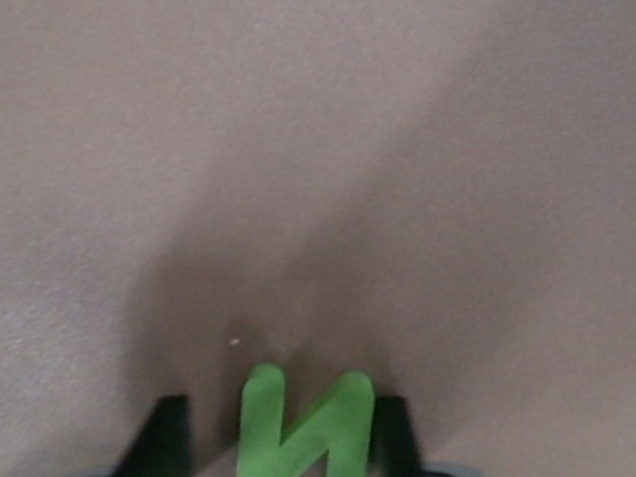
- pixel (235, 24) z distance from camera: 14.2cm
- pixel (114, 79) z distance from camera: 14.5cm
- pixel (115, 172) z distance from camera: 14.9cm
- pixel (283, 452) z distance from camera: 15.9cm
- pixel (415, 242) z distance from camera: 15.3cm
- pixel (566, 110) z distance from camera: 14.6cm
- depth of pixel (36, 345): 15.8cm
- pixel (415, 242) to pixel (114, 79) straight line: 7.7cm
